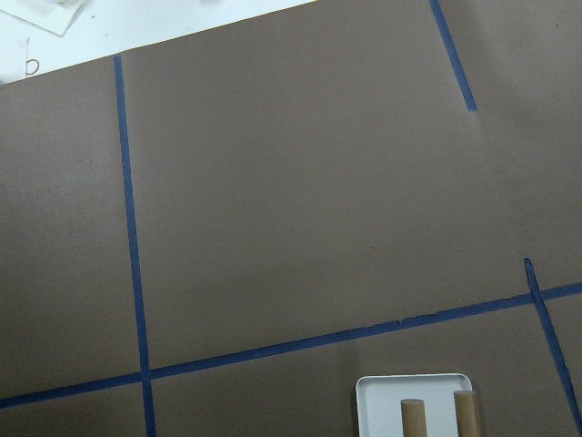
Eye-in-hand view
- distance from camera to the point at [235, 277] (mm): 455
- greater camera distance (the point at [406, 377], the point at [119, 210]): point at [119, 210]
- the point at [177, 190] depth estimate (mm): 490
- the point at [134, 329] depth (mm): 455
